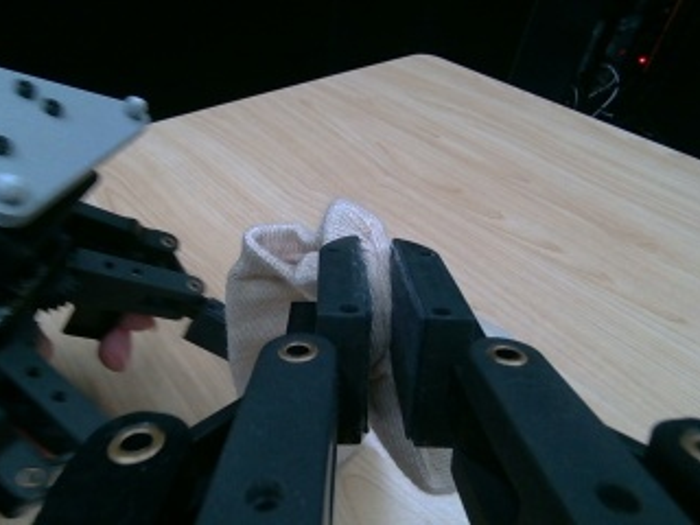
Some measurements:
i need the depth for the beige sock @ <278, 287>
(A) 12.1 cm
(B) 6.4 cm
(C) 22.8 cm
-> A
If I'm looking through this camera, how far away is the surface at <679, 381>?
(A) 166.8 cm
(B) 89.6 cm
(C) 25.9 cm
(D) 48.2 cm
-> C
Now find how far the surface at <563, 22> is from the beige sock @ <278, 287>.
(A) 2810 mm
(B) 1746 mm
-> B
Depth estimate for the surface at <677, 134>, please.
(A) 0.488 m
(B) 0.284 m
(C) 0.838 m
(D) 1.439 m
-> D
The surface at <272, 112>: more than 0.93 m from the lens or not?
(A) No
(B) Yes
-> A
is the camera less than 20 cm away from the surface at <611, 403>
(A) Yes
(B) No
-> B
